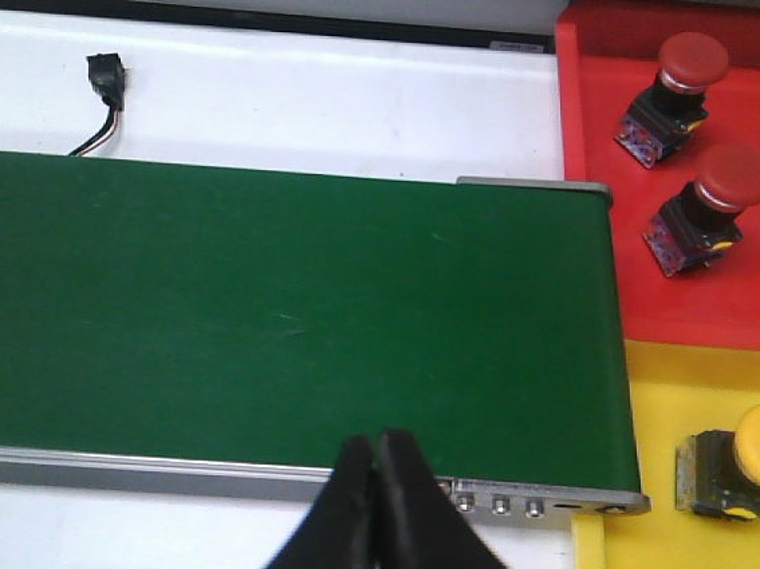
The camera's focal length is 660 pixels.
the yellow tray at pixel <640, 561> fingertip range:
253 mm
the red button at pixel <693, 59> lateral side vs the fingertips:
Right
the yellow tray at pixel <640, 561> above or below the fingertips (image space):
Below
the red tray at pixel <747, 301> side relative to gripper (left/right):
Right
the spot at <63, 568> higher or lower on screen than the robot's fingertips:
Lower
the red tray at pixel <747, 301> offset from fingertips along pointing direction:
262 mm
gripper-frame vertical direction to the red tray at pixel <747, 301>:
Down
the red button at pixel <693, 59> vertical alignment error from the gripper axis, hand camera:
Up 70 mm
